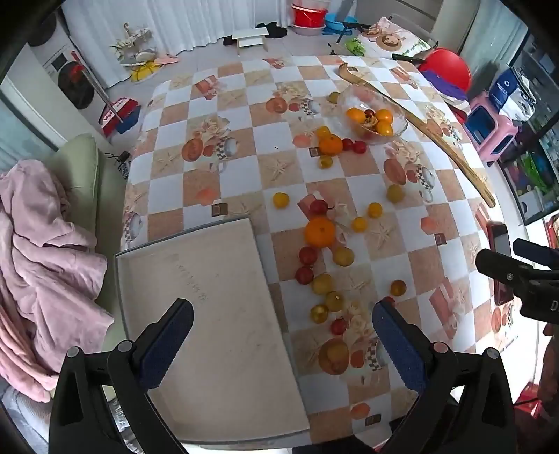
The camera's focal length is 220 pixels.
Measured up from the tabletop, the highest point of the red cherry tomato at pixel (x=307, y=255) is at 16 mm.
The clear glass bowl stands 37 mm high.
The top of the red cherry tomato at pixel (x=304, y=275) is 17 mm above the tabletop.
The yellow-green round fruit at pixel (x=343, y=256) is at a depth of 262 mm.
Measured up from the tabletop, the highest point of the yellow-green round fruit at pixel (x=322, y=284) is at 21 mm.
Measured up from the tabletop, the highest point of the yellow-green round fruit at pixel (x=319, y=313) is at 17 mm.
